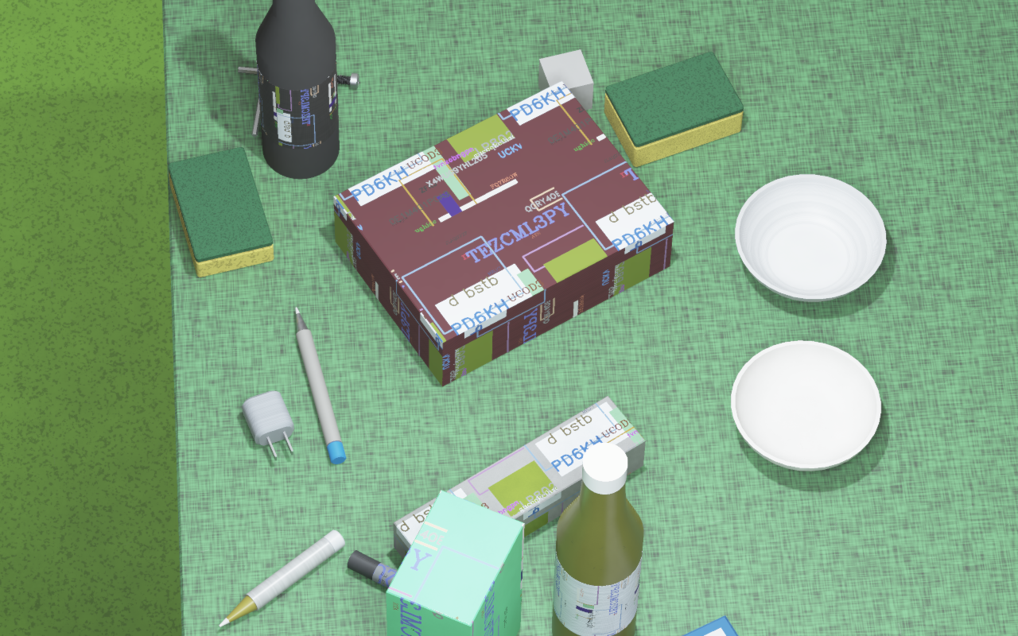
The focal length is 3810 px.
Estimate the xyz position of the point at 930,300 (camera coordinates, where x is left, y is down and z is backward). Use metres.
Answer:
(-0.320, -0.014, -2.893)

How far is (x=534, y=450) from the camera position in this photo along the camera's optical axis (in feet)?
9.091

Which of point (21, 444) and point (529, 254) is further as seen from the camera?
point (21, 444)

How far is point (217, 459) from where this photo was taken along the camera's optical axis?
2806 mm

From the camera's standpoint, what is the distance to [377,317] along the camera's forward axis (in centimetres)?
287.6

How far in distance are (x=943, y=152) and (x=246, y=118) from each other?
54.4 centimetres

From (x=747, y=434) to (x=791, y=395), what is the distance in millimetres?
57

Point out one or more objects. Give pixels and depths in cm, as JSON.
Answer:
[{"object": "bottle", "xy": [598, 552], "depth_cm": 259.3}, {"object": "cube", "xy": [569, 74], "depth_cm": 296.2}]

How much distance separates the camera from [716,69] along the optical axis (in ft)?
9.736

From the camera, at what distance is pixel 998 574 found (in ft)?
9.065

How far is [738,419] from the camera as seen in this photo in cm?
280.5

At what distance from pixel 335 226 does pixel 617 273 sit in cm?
21.9

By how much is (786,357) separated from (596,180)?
197 mm

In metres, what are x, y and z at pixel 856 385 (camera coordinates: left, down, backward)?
(-0.258, 0.050, -2.830)

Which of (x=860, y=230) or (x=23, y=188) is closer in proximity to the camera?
(x=860, y=230)

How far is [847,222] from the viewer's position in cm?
291.7

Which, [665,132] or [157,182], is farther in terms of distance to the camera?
[157,182]

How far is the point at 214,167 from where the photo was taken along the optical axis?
114.81 inches
